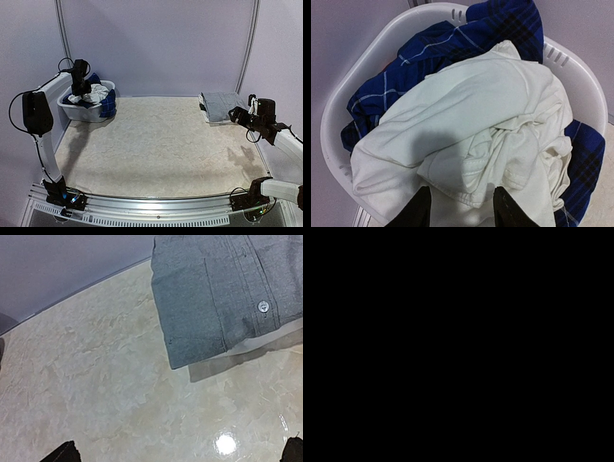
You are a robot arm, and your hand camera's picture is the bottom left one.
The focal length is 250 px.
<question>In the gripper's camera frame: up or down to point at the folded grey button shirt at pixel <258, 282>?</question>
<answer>To point right at the folded grey button shirt at pixel <258, 282>, the image-frame shift for the gripper is up.</answer>
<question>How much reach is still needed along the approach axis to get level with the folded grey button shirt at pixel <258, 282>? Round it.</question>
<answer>Along the tool axis, the folded grey button shirt at pixel <258, 282> sits beyond the tool tip by 20 centimetres.</answer>
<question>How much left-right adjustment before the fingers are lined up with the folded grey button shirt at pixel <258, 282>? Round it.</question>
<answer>The lateral offset of the folded grey button shirt at pixel <258, 282> from the gripper fingertips is 9 centimetres to the right.</answer>
